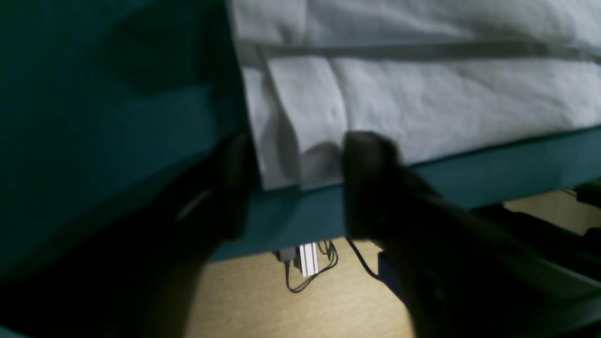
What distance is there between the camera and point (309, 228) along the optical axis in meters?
0.14

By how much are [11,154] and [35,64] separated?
3.5 centimetres

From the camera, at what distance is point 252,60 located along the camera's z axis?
10.4cm

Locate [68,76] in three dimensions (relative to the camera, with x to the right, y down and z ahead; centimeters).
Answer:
(-9.1, -3.7, 9.6)

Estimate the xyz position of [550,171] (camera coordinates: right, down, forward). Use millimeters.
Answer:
(184, 0, 188)

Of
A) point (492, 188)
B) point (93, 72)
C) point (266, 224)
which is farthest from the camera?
point (492, 188)

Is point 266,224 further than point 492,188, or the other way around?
point 492,188

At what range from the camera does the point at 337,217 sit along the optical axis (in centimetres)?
14.2

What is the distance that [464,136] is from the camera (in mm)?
149

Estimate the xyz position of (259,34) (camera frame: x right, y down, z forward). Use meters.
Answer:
(-0.018, -0.054, 0.101)

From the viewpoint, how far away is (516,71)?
0.15m

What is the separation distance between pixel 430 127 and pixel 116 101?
15.1cm

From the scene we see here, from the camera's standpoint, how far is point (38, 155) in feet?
0.32

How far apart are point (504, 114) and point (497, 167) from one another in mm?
38

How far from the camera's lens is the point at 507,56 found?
0.492 feet

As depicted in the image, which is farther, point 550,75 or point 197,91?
point 550,75

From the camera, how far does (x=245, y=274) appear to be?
857 mm

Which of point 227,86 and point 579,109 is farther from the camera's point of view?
point 579,109

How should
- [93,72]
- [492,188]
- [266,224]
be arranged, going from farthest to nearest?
[492,188] → [266,224] → [93,72]

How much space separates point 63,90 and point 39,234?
0.06m

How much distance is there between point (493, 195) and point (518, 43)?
9.6 cm

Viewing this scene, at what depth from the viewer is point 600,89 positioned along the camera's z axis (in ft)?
0.56
